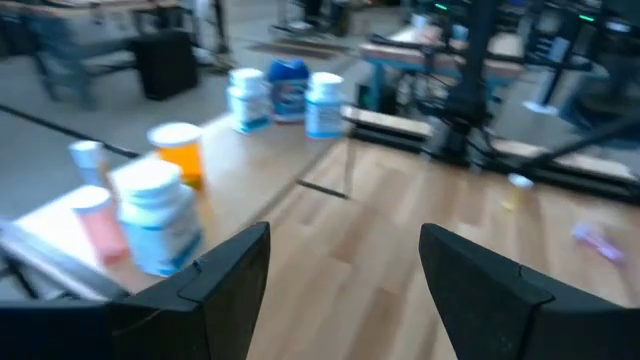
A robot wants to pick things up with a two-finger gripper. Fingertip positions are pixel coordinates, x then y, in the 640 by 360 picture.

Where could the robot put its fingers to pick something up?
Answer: [[114, 207], [208, 214]]

